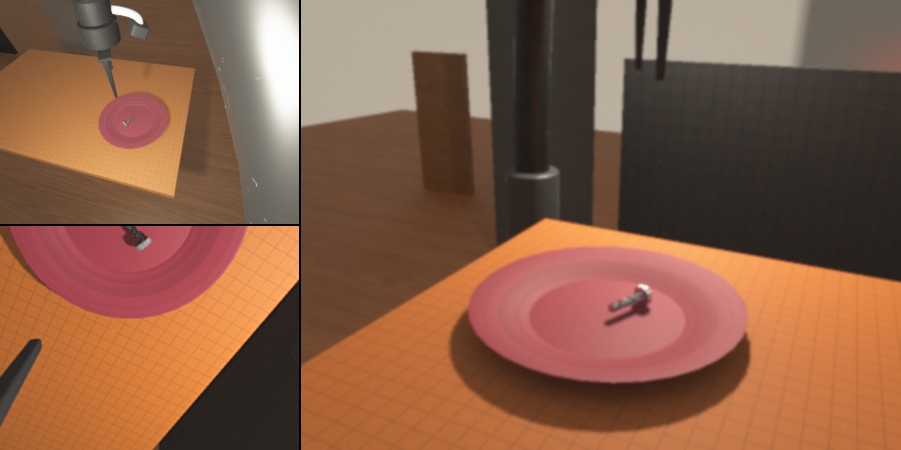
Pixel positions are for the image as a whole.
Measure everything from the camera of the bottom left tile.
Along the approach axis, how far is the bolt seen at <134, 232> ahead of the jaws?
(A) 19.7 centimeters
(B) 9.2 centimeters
A

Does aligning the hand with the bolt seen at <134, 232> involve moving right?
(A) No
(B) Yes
A

